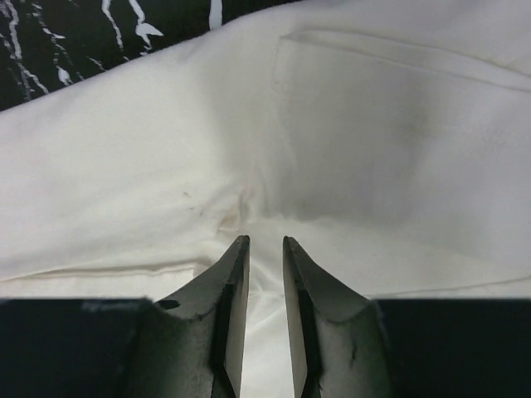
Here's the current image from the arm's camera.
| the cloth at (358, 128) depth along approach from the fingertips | 1.3 inches. |
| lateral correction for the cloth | Right. |
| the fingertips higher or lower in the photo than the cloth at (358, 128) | Lower. |
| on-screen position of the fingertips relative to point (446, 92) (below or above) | Below. |
